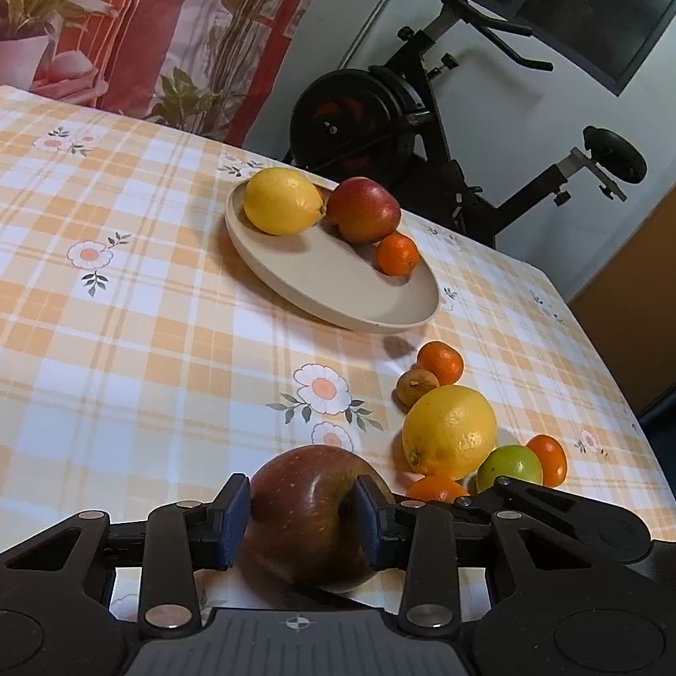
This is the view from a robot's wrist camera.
Q1. For a narrow frame that holds only half the photo, left or right, which half should go in so the loose lemon is included?
A. right
B. left
A1. A. right

Q2. Rotate this image 180 degrees: would the dark red apple then appear lower than the tangerine located at (397, 254)?
A. no
B. yes
A2. A. no

Q3. Going from the top of the image toward the bottom, which do you get to later: the loose lemon or the tangerine located at (397, 254)?
A. the loose lemon
B. the tangerine
A3. A. the loose lemon

Q4. If an outpainting tool extended the scene outward past the loose lemon, away from the dark red apple, which border would grow, left or right?
A. left
B. right
A4. B. right

